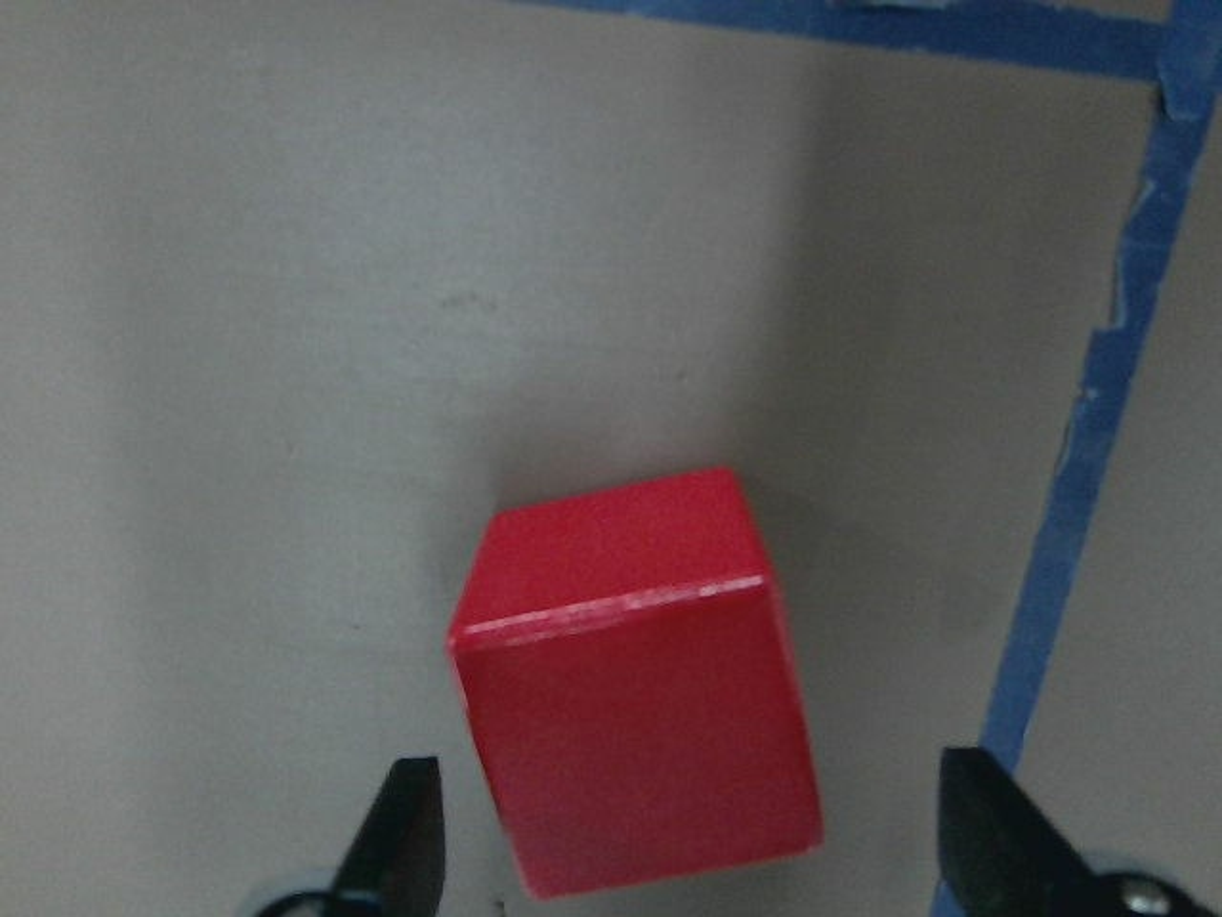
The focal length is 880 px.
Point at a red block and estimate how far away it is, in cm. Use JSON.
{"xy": [621, 650], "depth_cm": 12.9}
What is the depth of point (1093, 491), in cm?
17.2
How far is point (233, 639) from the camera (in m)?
0.185
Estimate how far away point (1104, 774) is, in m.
0.193
